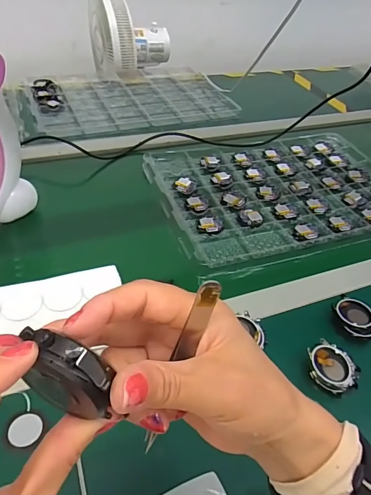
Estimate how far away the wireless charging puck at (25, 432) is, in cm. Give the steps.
Opposite edges: (7, 430), (43, 430)
Physical size: about 3.3 cm
Apparent size = 43 - 7 = 36 px
Focal length: about 390 px
Depth = focal length * physical size / apparent size = 390 * 3.3 / 36 = 35.8 cm
